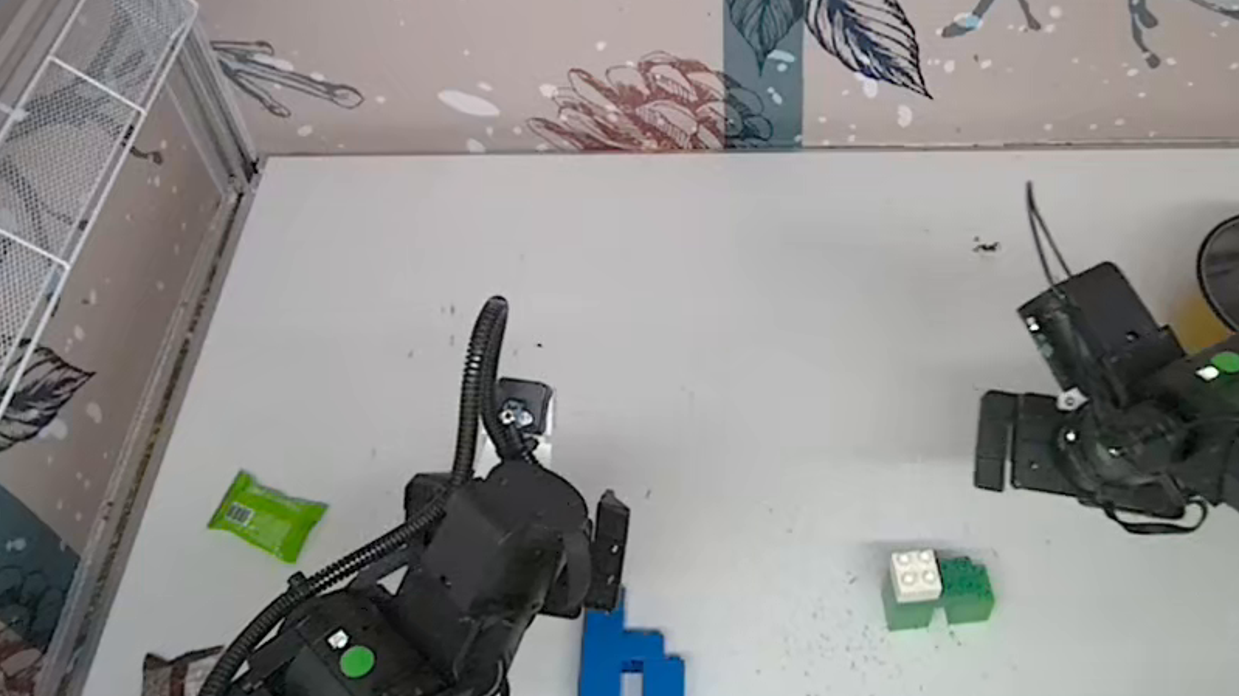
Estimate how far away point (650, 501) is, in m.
0.972
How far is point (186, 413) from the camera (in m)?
1.036
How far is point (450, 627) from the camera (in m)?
0.561
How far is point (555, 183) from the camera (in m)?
1.262
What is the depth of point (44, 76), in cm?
83.1
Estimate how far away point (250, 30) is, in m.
1.161
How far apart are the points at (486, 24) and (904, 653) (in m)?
0.719
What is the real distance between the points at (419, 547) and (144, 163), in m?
0.617
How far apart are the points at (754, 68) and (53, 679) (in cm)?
84.8
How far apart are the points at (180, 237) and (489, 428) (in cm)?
70.8
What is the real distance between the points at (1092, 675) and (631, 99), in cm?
71.6
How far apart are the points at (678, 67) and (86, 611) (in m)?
0.746
